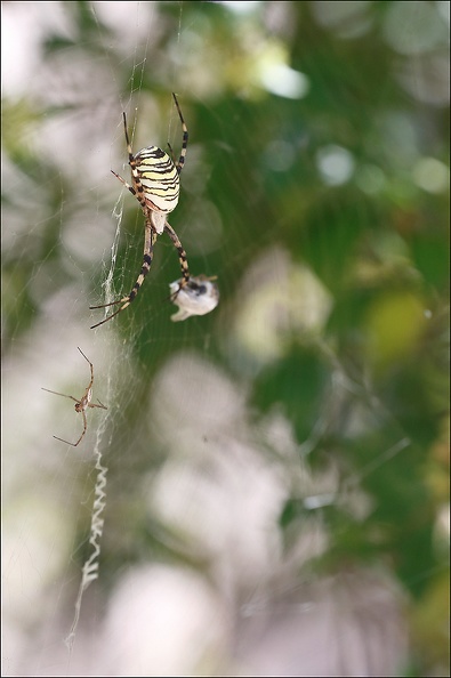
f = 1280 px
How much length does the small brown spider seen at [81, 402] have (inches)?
0.8
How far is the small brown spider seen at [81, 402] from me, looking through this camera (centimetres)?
27.2
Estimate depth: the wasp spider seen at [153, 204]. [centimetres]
24.1
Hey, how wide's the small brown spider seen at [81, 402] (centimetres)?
1.4
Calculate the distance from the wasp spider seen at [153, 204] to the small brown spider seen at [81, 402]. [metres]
0.052
